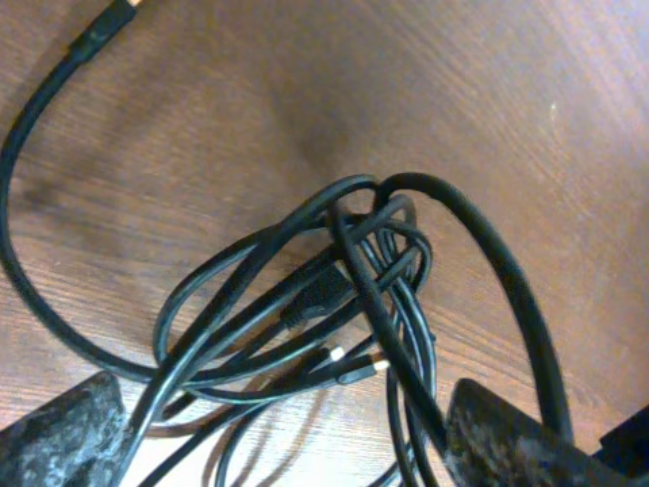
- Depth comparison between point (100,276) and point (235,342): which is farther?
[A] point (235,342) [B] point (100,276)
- A
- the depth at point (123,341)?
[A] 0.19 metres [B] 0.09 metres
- A
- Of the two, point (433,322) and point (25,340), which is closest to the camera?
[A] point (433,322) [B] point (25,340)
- B
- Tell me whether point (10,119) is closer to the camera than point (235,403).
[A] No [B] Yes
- B
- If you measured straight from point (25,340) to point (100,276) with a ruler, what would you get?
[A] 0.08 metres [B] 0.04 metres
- B
